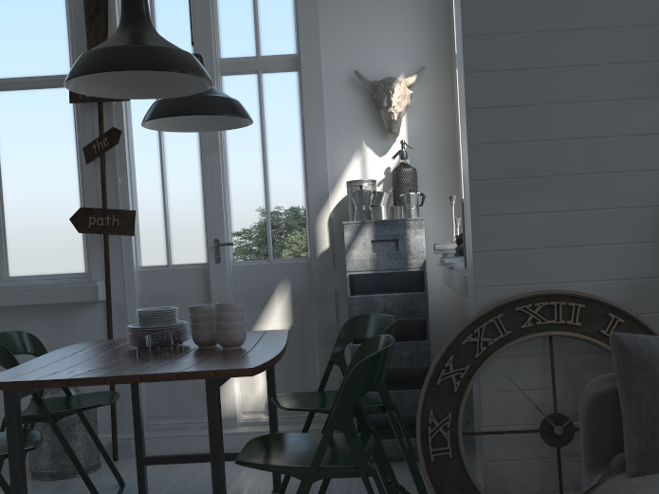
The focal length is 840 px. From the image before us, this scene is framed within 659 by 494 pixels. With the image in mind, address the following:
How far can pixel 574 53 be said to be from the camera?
3.47 meters

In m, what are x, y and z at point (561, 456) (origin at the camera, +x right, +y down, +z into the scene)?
(0.98, 0.88, 3.47)

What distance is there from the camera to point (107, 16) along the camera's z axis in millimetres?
5931

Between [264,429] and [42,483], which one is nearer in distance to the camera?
[42,483]

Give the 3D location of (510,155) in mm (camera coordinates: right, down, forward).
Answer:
(752, -377, 3482)

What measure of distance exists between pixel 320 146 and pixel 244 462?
10.4 feet

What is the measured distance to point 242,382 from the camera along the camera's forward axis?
5.97 metres

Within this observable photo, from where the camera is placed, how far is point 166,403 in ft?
19.7

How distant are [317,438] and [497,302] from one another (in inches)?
36.8

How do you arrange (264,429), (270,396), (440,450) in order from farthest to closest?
(264,429) → (270,396) → (440,450)

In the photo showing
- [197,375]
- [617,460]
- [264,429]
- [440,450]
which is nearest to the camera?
[617,460]

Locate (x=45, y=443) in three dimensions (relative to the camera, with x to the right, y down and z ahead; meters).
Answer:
(-1.78, 1.23, 5.30)

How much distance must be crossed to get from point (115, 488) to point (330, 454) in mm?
2300

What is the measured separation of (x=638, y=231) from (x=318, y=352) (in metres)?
2.90

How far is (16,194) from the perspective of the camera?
6.09 metres

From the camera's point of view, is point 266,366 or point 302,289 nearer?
point 266,366

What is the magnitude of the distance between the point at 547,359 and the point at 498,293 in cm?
35

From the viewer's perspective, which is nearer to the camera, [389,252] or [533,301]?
[533,301]

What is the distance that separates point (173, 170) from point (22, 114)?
1.14m

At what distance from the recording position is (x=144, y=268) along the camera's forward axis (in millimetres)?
6022

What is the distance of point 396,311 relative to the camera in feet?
17.0

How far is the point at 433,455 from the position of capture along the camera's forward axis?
3.35 meters

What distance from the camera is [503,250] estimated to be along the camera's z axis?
137 inches
